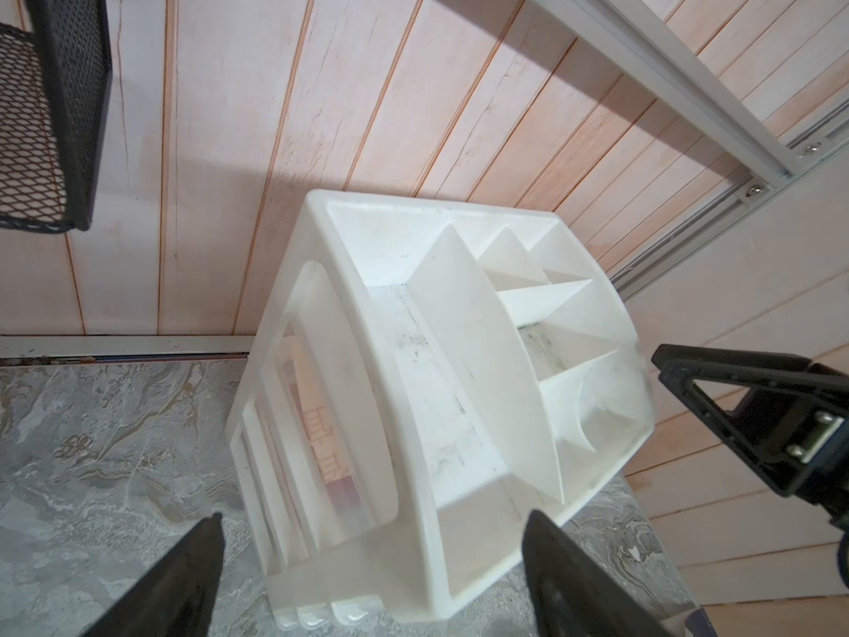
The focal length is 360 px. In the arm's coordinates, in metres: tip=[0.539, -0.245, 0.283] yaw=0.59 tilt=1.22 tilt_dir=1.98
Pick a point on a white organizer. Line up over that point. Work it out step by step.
White organizer: pixel (442, 403)
Where the gripper would land: (230, 610)
Error right in the picture ≈ 0.088 m
Error up in the picture ≈ 0.094 m
Picture right, in the arm's axes = (cos(yaw), sin(yaw)) = (cos(0.59), sin(0.59)) = (0.831, 0.556)
Picture up, in the arm's axes = (-sin(yaw), cos(yaw)) = (-0.556, 0.831)
Move = error right · picture right + error up · picture up = 0.088 · (0.831, 0.556) + 0.094 · (-0.556, 0.831) = (0.021, 0.127) m
Target = tip + move = (0.539, -0.245) + (0.021, 0.127) = (0.560, -0.118) m
Length of the move = √(0.021² + 0.127²) = 0.129 m
Lined up already (within 0.02 m)? 0.129 ≥ 0.02, so no
